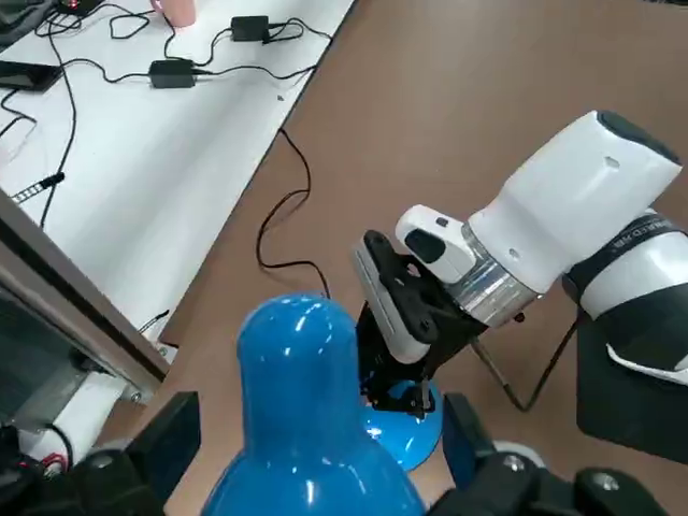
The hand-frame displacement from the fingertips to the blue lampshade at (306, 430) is 0.2 in left, 0.1 in down and 0.8 in back.
